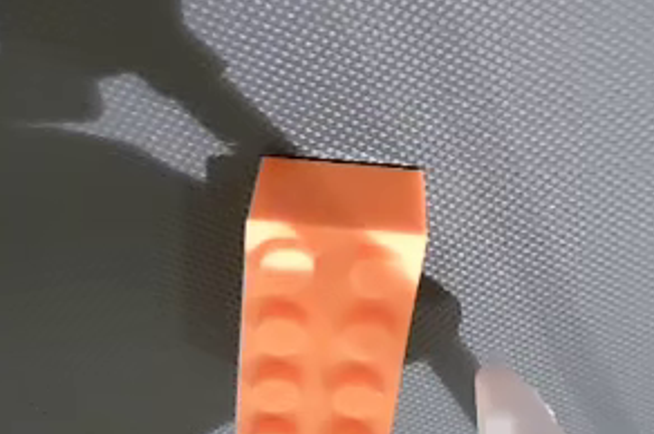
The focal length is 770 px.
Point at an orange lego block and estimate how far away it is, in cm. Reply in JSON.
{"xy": [323, 314], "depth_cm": 9.2}
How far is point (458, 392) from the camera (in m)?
0.118
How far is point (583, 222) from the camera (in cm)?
10.5
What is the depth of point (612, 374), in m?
0.117
